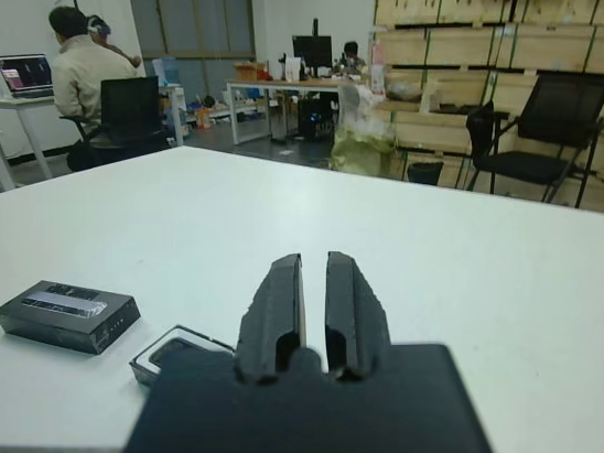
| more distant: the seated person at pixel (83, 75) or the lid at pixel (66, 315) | seated person |
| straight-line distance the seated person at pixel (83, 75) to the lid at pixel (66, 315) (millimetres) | 1990 |
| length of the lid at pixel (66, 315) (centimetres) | 11.8 |
